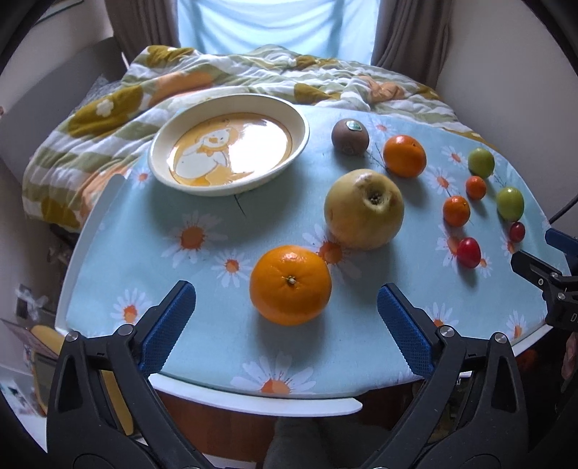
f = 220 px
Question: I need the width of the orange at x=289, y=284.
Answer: ~0.055 meters

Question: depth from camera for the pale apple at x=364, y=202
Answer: ~0.162 meters

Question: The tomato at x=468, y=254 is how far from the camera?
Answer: ~0.176 meters

